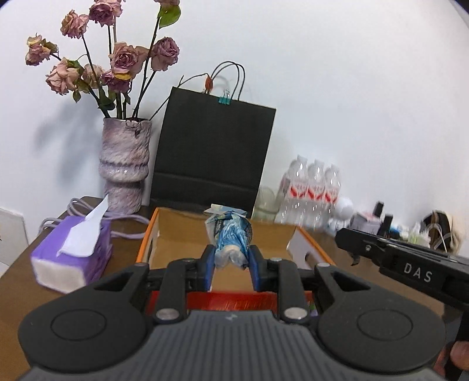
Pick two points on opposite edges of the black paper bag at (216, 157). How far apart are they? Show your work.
Physical size ≈ 25.0 cm
Edges: (158, 145), (262, 167)
Size in pixels = √((262 − 158)² + (167 − 145)²) = 106 px
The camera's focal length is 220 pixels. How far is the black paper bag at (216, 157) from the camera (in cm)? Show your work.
Distance from the camera = focal length × physical size ÷ size in pixels = 220 × 25.0 ÷ 106 = 51.9 cm
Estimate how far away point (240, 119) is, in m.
0.486
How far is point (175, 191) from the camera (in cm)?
50.8
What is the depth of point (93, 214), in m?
0.317
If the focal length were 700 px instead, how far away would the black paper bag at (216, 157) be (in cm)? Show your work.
Distance from the camera = focal length × physical size ÷ size in pixels = 700 × 25.0 ÷ 106 = 165.1 cm
